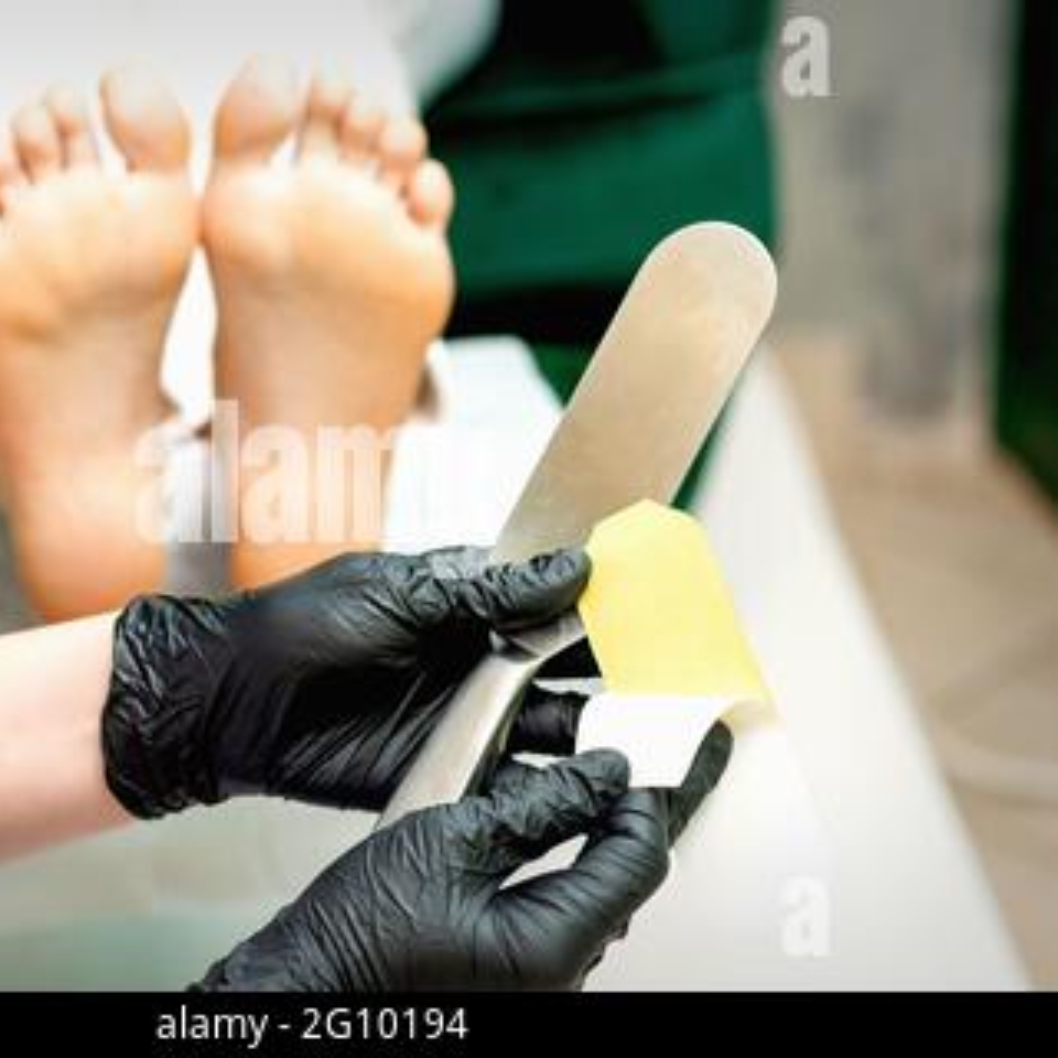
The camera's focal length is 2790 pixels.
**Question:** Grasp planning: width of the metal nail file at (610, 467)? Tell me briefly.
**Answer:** 4.0 cm

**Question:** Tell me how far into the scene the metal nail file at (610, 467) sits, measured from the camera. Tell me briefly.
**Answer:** 86.3 cm, roughly.

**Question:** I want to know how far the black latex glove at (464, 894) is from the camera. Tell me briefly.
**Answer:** Somewhere near 84.4 cm.

